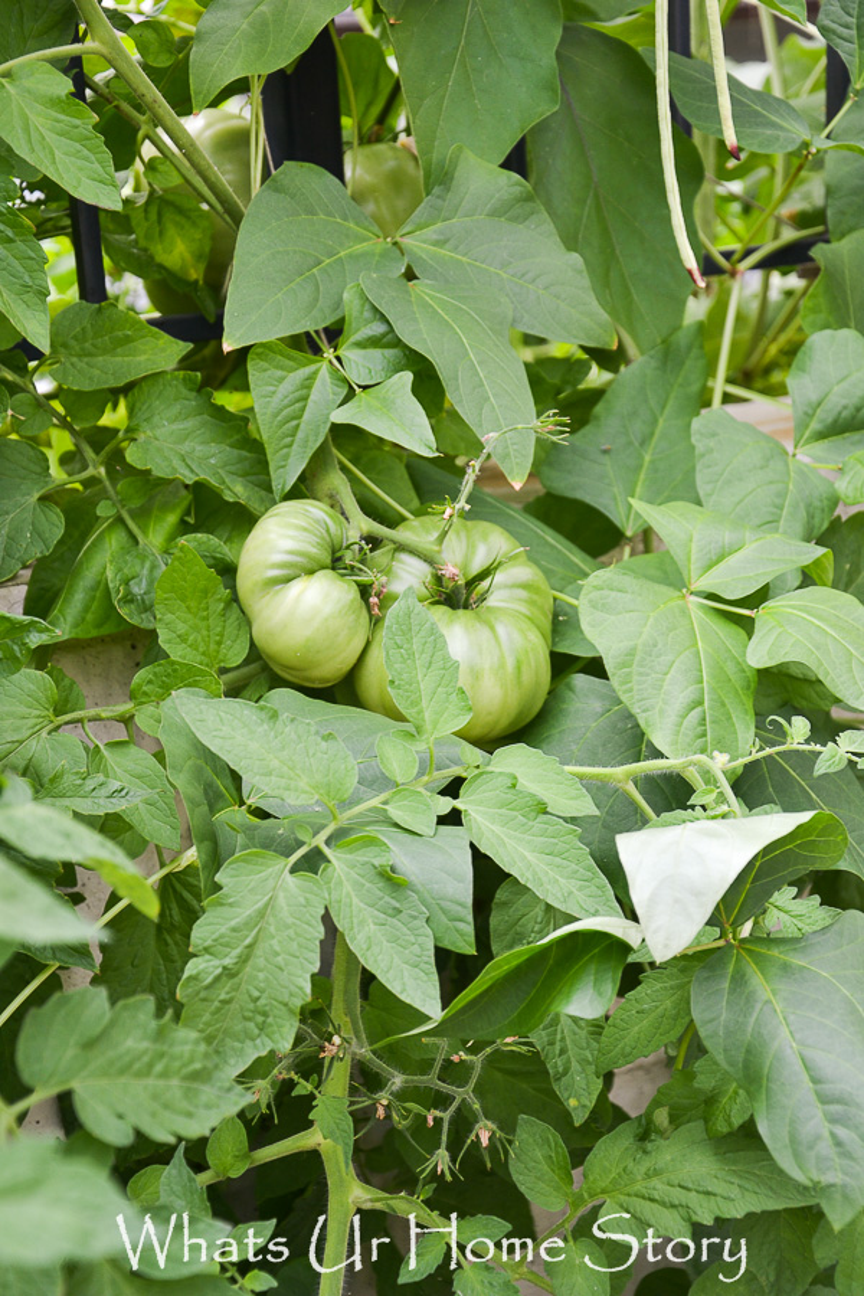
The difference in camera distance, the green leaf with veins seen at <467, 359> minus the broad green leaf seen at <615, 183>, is -3.8 inches.
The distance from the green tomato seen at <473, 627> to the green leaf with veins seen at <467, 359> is 4.3 inches.
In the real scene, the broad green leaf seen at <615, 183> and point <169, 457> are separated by 10.2 inches, point to point.
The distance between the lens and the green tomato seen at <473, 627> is 22.5 inches.
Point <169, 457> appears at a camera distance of 23.1 inches.
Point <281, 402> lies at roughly 22.8 inches from the camera.
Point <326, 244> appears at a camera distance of 23.5 inches.
